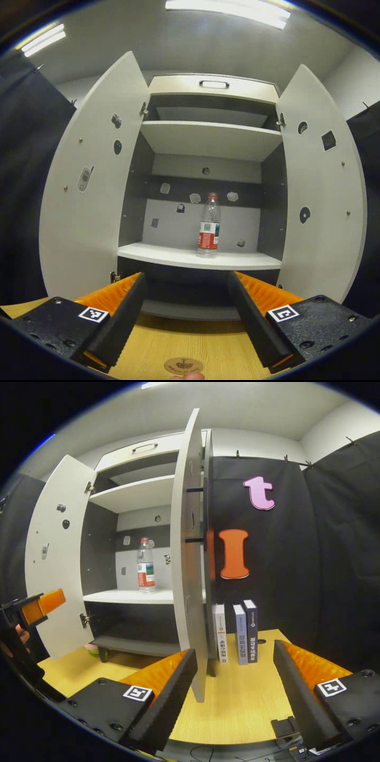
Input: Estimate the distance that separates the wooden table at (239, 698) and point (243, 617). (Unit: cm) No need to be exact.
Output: Close to 33 cm.
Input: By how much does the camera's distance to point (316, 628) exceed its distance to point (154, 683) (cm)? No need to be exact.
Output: My estimate is 69 cm.
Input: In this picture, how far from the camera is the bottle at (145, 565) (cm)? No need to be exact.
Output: 58 cm.
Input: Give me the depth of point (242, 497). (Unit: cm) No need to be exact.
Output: Point (242, 497) sits about 87 cm away.
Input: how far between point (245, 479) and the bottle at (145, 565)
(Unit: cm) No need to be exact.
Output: About 85 cm apart.
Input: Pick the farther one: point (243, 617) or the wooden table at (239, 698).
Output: Point (243, 617) lies farther out.
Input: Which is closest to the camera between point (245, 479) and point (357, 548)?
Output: Closer: point (357, 548)
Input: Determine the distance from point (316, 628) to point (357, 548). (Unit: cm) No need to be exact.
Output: Around 62 cm, point to point.
